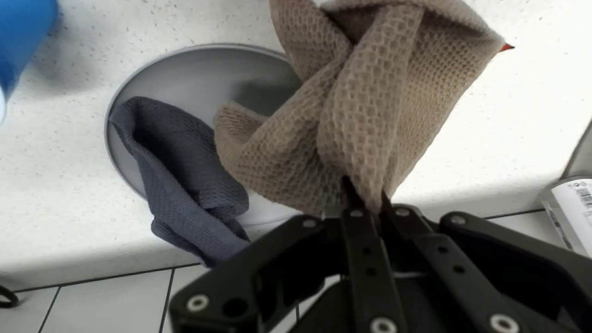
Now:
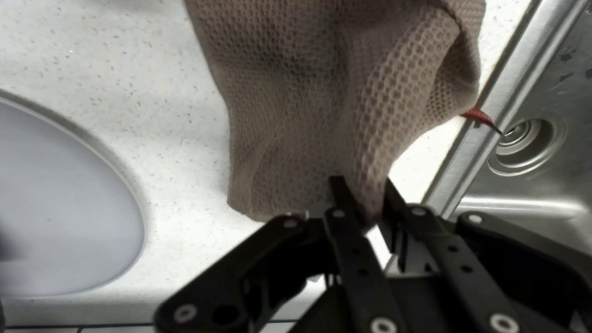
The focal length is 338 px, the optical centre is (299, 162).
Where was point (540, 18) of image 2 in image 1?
out of view
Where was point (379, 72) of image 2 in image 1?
moved
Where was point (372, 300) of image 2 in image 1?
on the gripper
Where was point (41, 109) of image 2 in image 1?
[268, 54]
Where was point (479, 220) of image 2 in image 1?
on the gripper
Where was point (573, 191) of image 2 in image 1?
out of view
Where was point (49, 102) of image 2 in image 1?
[273, 45]
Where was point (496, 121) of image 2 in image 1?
out of view
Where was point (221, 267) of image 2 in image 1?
on the gripper
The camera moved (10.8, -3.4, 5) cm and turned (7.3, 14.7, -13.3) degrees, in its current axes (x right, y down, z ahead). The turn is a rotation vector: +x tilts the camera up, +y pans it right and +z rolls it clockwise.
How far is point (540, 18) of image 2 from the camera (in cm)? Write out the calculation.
In image 1: out of view, so can't triangulate
Estimated depth ~ 25.8 cm
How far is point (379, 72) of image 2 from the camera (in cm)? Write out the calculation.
In image 1: it moved, so can't triangulate
Estimated depth ~ 14.3 cm
